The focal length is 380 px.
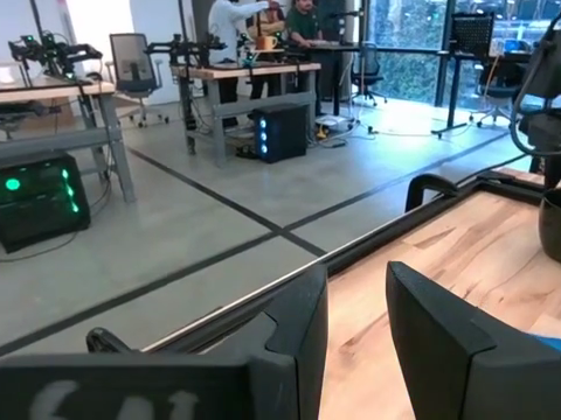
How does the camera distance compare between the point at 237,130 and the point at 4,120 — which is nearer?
the point at 4,120

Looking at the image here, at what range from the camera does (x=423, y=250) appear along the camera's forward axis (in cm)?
56.6

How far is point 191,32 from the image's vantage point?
421.2 centimetres

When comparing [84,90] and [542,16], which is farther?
[542,16]

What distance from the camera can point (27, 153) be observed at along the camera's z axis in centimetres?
246.2

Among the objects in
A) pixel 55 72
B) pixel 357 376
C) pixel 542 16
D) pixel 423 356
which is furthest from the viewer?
pixel 542 16

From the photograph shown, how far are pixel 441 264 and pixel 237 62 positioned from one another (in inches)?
136.86

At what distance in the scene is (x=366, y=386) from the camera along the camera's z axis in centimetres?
34.9

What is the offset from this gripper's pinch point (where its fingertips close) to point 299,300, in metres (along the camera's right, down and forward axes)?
(-0.018, -0.001, -0.028)

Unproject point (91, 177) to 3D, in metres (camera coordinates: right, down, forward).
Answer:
(-1.606, -0.275, 3.423)

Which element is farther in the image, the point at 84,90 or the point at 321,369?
the point at 84,90

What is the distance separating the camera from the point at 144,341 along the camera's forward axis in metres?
1.65

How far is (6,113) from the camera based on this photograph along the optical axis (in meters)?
2.86

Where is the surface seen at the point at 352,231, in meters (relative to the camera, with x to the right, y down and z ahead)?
(0.472, 0.141, 2.436)

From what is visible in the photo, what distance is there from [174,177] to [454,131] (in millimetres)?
3603

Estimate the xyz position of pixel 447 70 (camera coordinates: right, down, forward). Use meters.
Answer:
(2.294, -1.927, 4.996)

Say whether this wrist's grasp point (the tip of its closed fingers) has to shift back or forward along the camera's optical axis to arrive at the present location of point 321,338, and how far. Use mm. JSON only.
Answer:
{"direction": "back", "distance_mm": 25}

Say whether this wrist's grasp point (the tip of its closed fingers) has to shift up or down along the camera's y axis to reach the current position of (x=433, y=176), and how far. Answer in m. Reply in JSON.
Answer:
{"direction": "up", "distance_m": 0.086}

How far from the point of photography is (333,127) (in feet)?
15.76

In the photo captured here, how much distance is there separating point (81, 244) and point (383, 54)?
4863mm

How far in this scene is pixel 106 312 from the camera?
1.84m

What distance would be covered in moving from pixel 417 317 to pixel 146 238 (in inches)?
101.05

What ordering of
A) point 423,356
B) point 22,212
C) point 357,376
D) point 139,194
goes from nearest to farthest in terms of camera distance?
point 423,356, point 357,376, point 22,212, point 139,194

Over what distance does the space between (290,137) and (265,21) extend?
1.22 m

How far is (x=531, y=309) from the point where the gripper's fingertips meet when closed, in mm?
437

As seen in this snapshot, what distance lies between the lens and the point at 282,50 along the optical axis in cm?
385.6

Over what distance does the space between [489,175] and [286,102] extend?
324.4 cm
